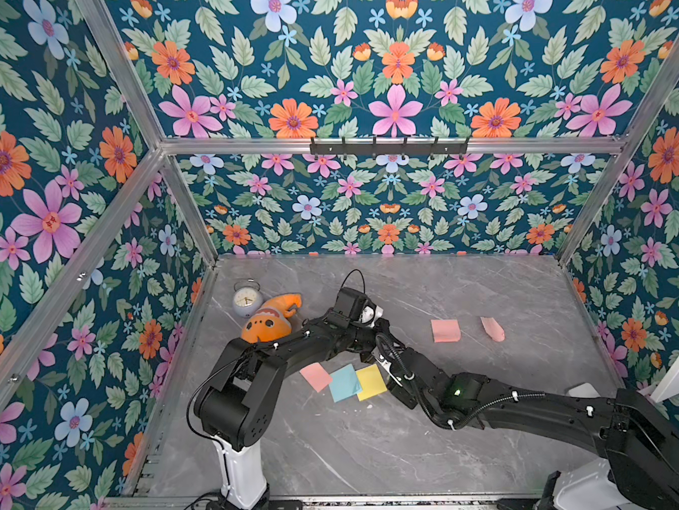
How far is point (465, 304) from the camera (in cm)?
111.0
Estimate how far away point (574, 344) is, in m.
1.019
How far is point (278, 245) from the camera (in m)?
1.233
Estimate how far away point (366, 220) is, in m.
1.159
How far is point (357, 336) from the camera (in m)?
0.801
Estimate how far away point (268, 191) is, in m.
1.075
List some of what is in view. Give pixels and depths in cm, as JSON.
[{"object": "small white alarm clock", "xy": [248, 299], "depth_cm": 106.5}]
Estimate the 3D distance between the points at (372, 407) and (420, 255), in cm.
56.9
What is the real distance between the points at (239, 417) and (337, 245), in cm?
80.8
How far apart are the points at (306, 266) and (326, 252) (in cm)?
9.2
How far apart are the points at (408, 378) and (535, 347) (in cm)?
56.9
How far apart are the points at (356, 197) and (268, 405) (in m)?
0.737
